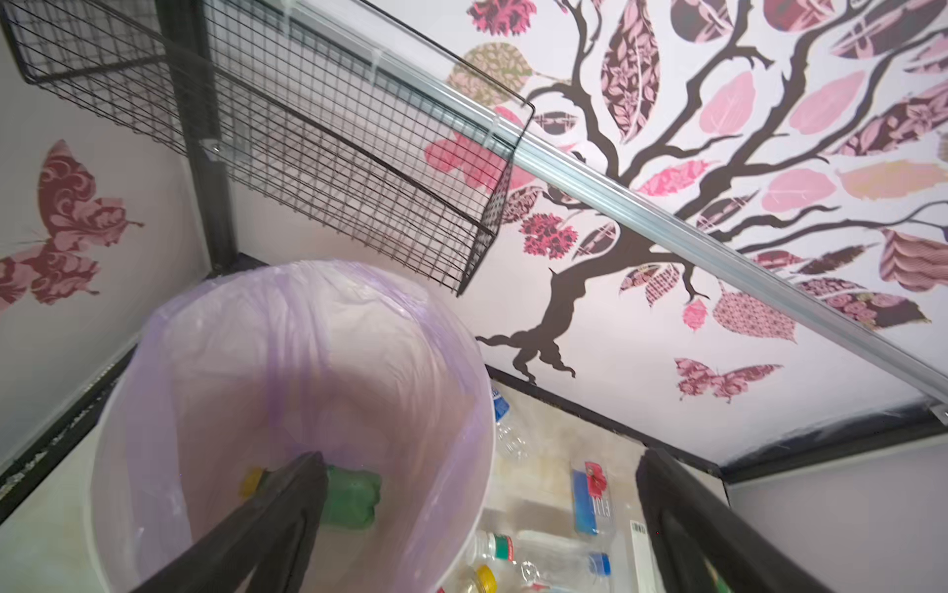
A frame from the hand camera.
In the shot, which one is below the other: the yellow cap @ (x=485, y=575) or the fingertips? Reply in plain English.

The yellow cap @ (x=485, y=575) appears below the fingertips in the shot.

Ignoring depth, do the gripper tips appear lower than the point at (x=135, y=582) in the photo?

No.

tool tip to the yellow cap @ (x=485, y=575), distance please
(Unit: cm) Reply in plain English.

The yellow cap @ (x=485, y=575) is 44.9 centimetres away.

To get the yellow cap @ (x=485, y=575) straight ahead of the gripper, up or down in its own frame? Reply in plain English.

Move the gripper down.

